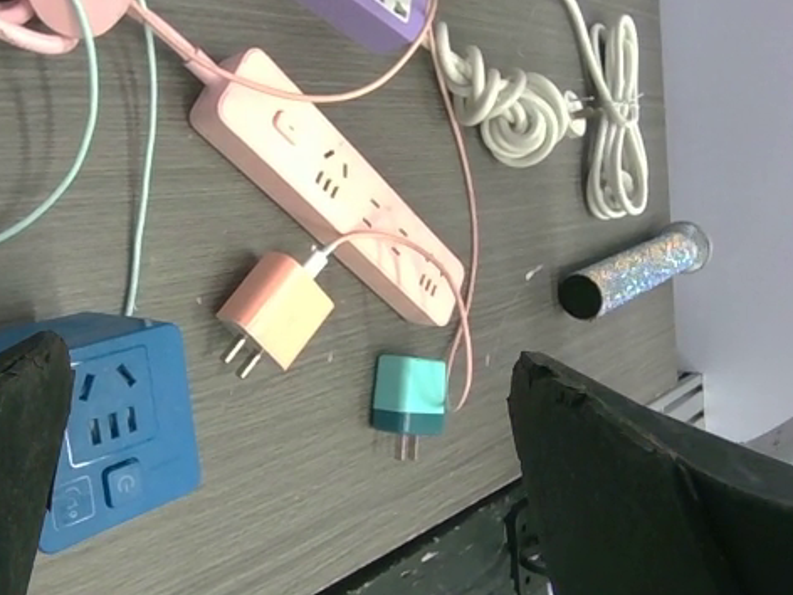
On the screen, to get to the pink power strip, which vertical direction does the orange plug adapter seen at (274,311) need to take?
up
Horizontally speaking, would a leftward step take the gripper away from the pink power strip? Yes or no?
no
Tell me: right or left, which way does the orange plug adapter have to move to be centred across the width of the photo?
right
